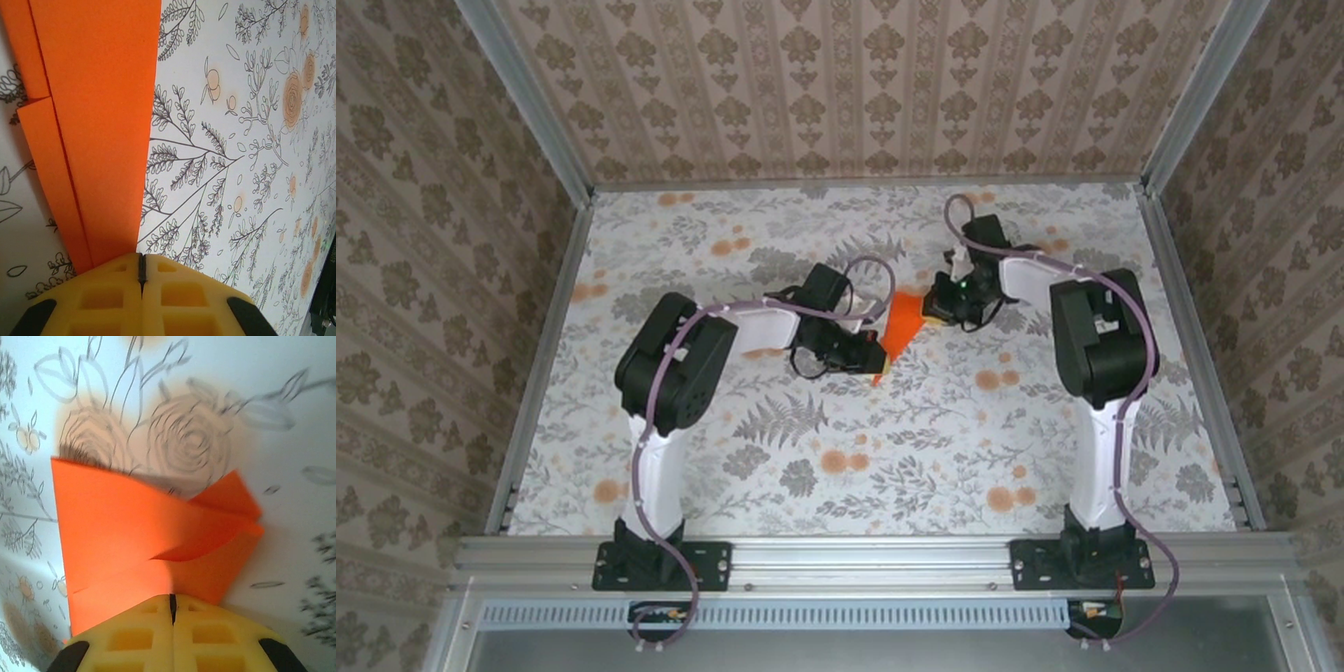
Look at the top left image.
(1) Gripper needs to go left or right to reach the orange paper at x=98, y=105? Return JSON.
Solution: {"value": "left"}
